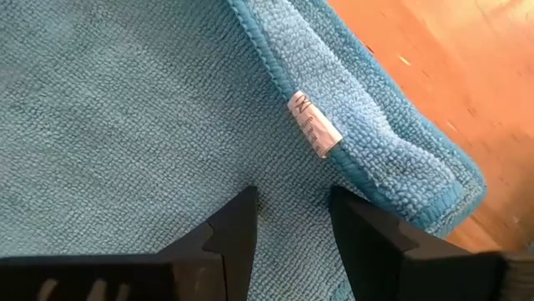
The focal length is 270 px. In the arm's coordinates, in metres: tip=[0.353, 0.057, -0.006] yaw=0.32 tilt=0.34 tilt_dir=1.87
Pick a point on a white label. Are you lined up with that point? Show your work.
White label: pixel (314, 124)
Going straight down, the gripper lands at: (298, 197)
Gap right in the image ≈ 0.004 m
Gap up in the image ≈ 0.028 m
Image right, in the arm's axes = (cos(yaw), sin(yaw)) = (cos(0.32), sin(0.32)) = (0.949, 0.315)
Image up, in the arm's axes = (-sin(yaw), cos(yaw)) = (-0.315, 0.949)
Move = gap right × image right + gap up × image up = 0.004 × (0.949, 0.315) + 0.028 × (-0.315, 0.949) = (-0.005, 0.028) m
Goal = tip + move = (0.353, 0.057) + (-0.005, 0.028) = (0.348, 0.085) m
Distance to move = √((-0.005)² + 0.028²) = 0.028 m
Lined up (within 0.02 m)? 0.028 ≥ 0.02, so no
